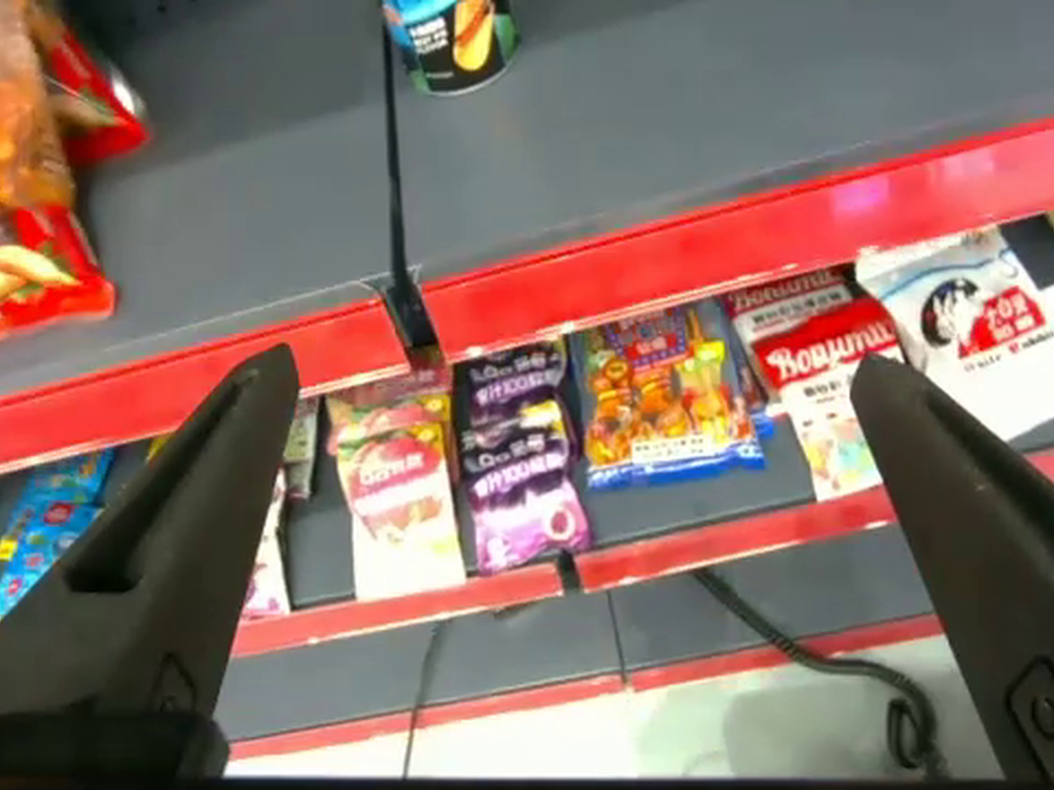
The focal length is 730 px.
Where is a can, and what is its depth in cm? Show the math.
Position in the image: (455, 34)
Edge pixels: (398, 47), (517, 47)
Apparent span = 517 − 398 = 119 px
Actual span ≈ 6.3 cm
Depth = focal length × actual span / apparent span = 730 × 6.3 / 119 = 38.6 cm
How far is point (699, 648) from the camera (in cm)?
98.7
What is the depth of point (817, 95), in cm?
32.7
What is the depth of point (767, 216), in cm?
31.1
